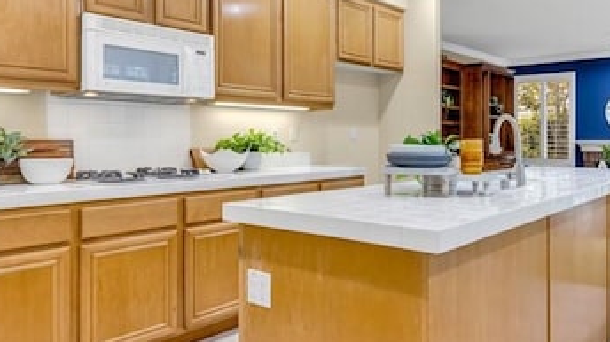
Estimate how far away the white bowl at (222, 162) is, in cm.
330.7
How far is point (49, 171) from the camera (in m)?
2.521
